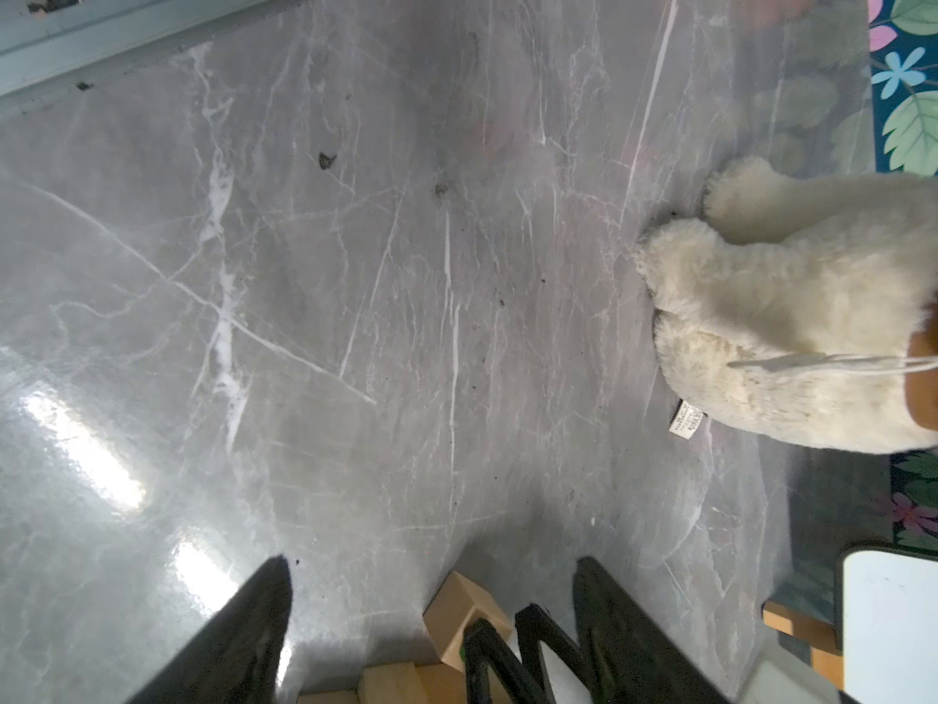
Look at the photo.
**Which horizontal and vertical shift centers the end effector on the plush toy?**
right: 17.0 centimetres; up: 3.4 centimetres

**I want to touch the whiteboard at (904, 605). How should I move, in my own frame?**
right: 35.8 centimetres; down: 20.9 centimetres; forward: 12.5 centimetres

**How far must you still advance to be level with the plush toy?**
9.7 centimetres

